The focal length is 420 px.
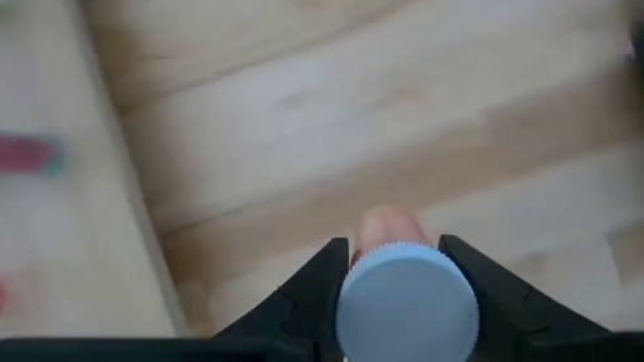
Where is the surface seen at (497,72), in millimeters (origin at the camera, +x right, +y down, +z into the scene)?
(101, -63, 234)

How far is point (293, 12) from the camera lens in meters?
0.25

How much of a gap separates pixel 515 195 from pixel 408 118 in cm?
7.6

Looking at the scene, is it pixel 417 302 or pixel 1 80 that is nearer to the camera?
pixel 417 302

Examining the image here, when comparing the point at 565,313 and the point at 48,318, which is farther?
the point at 48,318

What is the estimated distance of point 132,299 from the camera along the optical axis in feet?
0.74

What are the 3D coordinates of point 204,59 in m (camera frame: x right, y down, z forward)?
(-0.071, -0.074, 0.258)

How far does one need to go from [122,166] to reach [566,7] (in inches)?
10.25

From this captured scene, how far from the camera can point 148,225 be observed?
228mm

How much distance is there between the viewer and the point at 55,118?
0.745 feet

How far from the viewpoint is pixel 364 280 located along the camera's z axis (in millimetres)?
73

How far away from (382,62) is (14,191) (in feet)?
0.71

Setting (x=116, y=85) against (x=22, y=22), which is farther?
(x=116, y=85)

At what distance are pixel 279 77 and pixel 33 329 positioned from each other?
195mm

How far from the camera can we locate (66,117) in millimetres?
226

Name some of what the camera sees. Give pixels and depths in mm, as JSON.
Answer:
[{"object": "pink bottle", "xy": [406, 313], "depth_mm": 73}]

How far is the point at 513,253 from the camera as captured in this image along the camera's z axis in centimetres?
23.5

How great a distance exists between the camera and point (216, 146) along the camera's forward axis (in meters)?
0.26
